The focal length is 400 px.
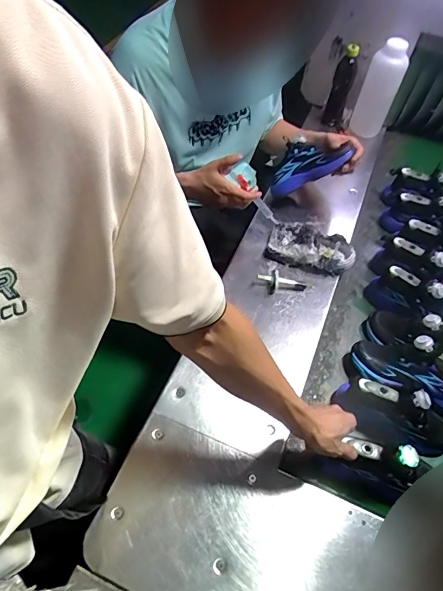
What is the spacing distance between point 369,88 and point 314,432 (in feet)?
3.406

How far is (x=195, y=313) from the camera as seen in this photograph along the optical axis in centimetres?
36.3

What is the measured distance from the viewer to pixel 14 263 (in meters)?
0.234

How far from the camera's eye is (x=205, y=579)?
1.908 feet

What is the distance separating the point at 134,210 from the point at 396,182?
40.57 inches

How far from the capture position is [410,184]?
103.9cm

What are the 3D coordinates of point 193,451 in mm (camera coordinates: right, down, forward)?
(-48, 266, 681)

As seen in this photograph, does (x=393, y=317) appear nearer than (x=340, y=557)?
No

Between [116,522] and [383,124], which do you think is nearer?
[116,522]

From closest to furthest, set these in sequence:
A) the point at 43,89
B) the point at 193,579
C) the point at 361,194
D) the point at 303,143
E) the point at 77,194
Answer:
the point at 43,89 < the point at 77,194 < the point at 193,579 < the point at 303,143 < the point at 361,194

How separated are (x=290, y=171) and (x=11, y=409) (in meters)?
0.847

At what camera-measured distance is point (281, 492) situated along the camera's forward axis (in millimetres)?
648

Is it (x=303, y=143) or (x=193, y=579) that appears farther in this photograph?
(x=303, y=143)

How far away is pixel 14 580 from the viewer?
11.05 inches

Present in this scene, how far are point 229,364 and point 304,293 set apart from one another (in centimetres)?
47.7

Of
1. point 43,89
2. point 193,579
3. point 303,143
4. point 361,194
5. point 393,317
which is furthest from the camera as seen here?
point 361,194

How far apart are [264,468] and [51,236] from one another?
0.568 metres

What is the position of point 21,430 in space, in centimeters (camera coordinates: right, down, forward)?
(-16.1, 10.9, 32.2)

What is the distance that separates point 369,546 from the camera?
61.2cm

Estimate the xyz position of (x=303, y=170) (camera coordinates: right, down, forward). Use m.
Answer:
(0.195, -0.297, 0.950)

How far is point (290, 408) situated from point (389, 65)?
3.318ft

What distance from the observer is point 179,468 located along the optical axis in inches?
26.12

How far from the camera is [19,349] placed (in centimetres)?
27.1
